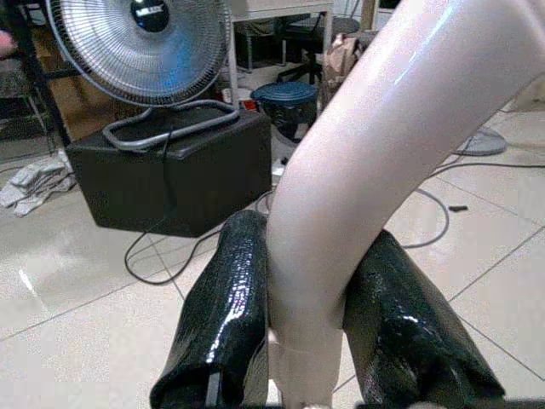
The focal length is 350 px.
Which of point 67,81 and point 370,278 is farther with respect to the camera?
point 67,81

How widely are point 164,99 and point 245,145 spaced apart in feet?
0.858

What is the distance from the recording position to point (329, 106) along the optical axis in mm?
64

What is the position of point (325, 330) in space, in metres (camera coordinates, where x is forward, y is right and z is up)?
(0.081, 0.012, -0.031)

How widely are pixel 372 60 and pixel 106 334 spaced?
2.897ft

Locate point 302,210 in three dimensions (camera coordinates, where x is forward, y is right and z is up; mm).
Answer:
(64, 6, -2)

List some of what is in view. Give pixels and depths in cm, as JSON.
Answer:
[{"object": "fan", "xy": [137, 38], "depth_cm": 83.0}, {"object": "black box", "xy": [171, 175], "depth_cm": 90.1}]

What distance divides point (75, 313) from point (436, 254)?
0.942 metres

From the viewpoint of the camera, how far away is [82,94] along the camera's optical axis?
3.740 ft

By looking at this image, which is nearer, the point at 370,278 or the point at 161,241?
the point at 370,278

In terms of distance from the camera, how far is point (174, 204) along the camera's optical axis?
3.127 ft

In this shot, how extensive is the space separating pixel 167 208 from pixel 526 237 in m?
1.037

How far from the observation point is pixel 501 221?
105.2cm

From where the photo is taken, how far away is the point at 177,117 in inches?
40.38

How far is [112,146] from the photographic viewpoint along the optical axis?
2.976 feet

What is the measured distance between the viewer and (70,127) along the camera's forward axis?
1.159 m

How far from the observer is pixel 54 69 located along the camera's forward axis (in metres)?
1.013

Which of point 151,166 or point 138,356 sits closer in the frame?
point 138,356
